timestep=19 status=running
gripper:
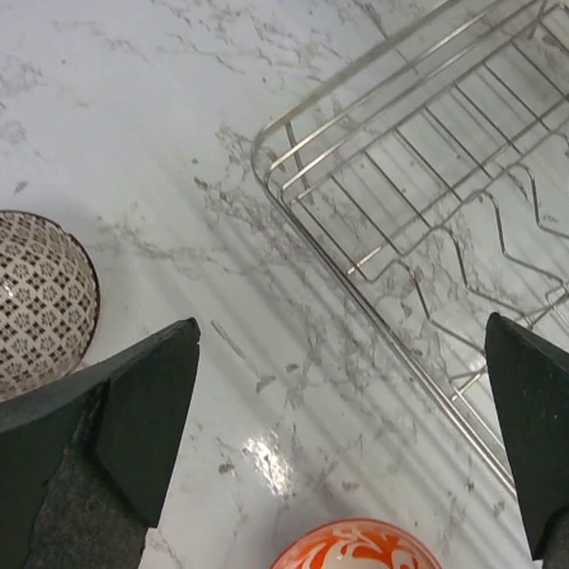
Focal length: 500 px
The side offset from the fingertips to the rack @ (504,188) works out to 13cm right.
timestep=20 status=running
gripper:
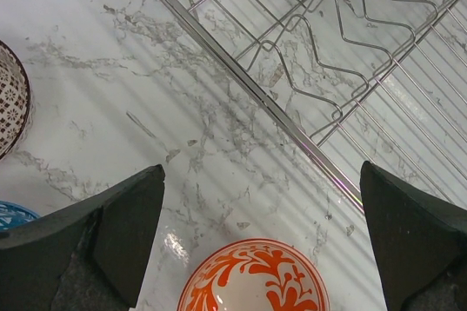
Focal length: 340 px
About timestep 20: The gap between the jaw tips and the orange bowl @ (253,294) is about 19cm.
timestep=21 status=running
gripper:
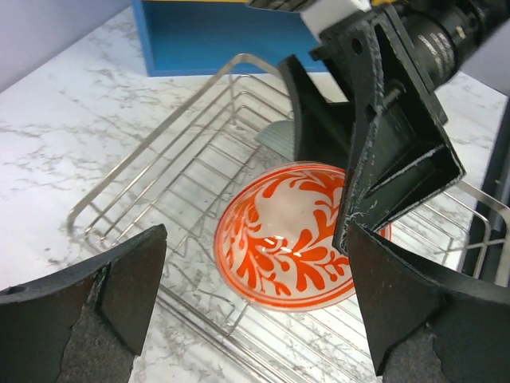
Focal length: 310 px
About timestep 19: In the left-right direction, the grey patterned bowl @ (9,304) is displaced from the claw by 23cm left.
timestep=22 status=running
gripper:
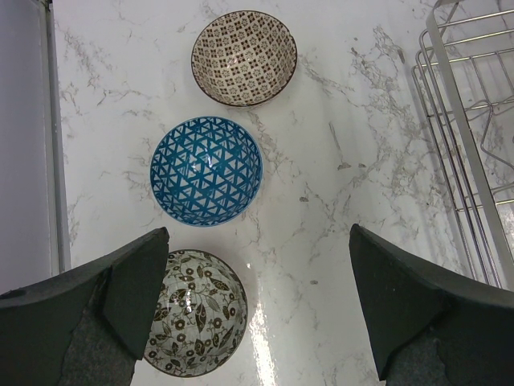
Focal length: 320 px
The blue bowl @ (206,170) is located 24cm from the end effector's fingertips.
